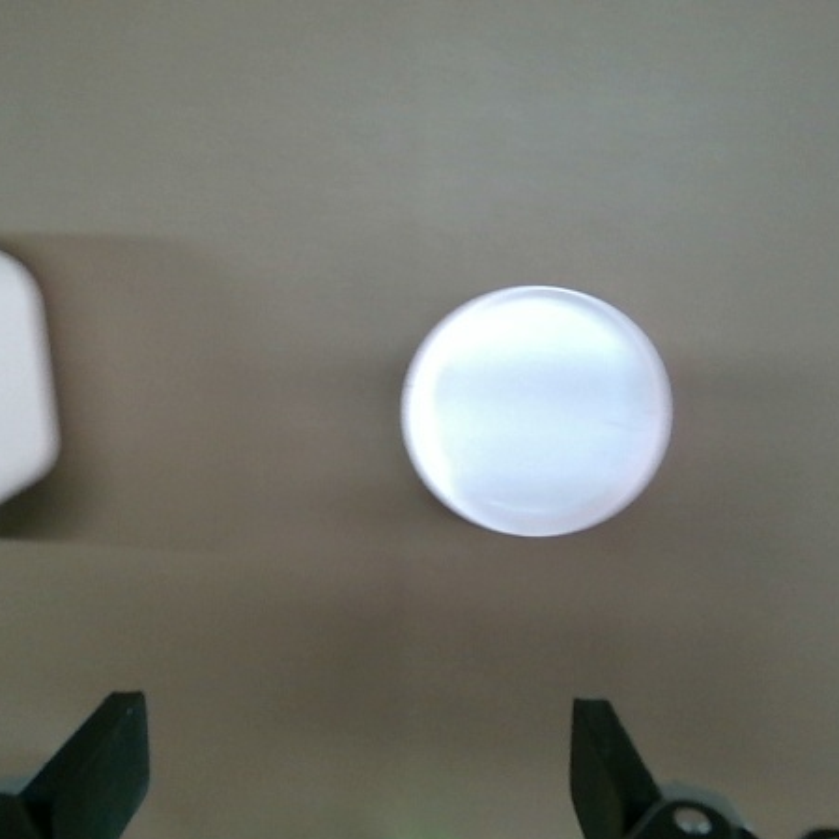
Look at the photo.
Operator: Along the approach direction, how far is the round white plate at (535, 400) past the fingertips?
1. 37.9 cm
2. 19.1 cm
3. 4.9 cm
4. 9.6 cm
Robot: 1.
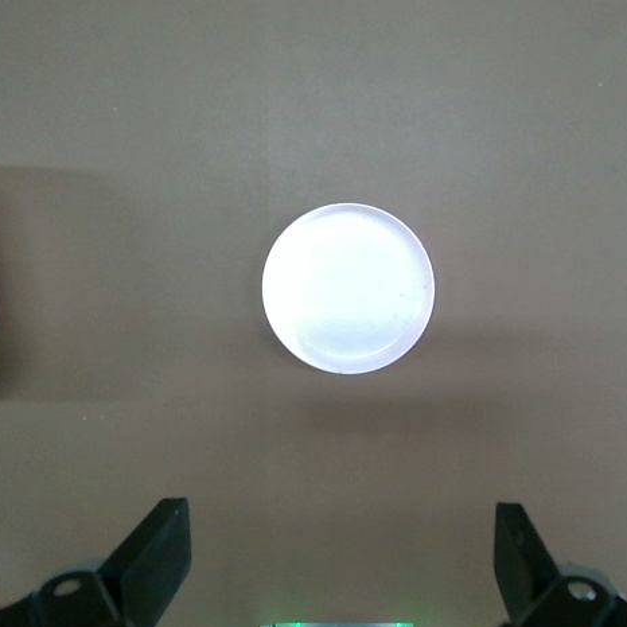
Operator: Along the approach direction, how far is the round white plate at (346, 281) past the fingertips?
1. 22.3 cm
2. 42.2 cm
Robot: 2.
